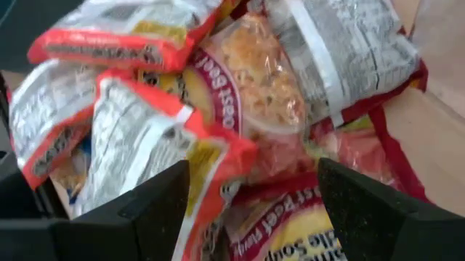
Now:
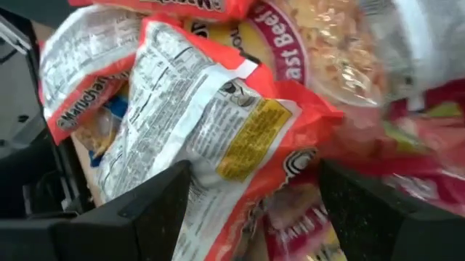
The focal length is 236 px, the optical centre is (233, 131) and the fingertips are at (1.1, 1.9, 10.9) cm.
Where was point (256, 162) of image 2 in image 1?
[199, 192]
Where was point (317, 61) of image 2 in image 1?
[247, 98]
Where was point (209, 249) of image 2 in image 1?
out of view
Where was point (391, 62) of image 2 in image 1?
[311, 90]
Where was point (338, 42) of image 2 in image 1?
[263, 80]
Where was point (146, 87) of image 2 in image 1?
[104, 137]
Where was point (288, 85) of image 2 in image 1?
[216, 127]
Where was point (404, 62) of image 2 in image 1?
[320, 89]
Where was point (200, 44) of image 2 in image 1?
[145, 96]
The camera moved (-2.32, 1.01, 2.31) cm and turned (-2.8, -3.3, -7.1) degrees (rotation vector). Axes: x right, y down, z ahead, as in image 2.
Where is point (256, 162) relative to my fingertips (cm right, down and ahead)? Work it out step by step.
Match in image 1: (199, 192)
Lens distortion: small
Corrected for the turn = (199, 192) rotated by (2.8, 3.3, 7.1) degrees = (207, 176)
Parallax in x = 207 - 256 = -49 px
Pixels from centre = 207 - 233 = -26 px
Depth = (focal length * move right - pixels from centre * move ahead) / parallax = (236 * (-2.32) - (-26) * 2.31) / (-49) = (-547.52 - (-60.06)) / (-49) = -487.46 / (-49) = 9.9 cm
Right of the camera = (x - centre x) * depth / focal length = (256 - 233) * 9.9 / 236 = 1.0 cm
Down from the camera = (y - centre y) * depth / focal length = (162 - 131) * 9.9 / 236 = 1.3 cm
From the fingertips = (right, down, depth) - fingertips = (1.0, 1.3, 9.9) - (1.1, 1.9, 10.9) = (-0.1, -0.6, -1.0) cm
If I closed now, would that point be between the fingertips? yes
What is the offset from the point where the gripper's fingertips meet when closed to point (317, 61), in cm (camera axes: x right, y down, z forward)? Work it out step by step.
Match in image 1: (247, 98)
Lens distortion: small
Corrected for the turn = (247, 98) rotated by (2.8, 3.3, 7.1) degrees = (266, 89)
Parallax in x = 266 - 317 = -51 px
Pixels from centre = 266 - 233 = 33 px
Depth = (focal length * move right - pixels from centre * move ahead) / parallax = (236 * (-2.32) - 33 * 2.31) / (-51) = (-547.52 - 76.23) / (-51) = -623.75 / (-51) = 12.2 cm
Right of the camera = (x - centre x) * depth / focal length = (317 - 233) * 12.2 / 236 = 4.3 cm
Down from the camera = (y - centre y) * depth / focal length = (61 - 131) * 12.2 / 236 = -3.6 cm
From the fingertips = (right, down, depth) - fingertips = (4.3, -3.6, 12.2) - (1.1, 1.9, 10.9) = (3.2, -5.5, 1.3) cm
If I closed now, would that point be between the fingertips? no
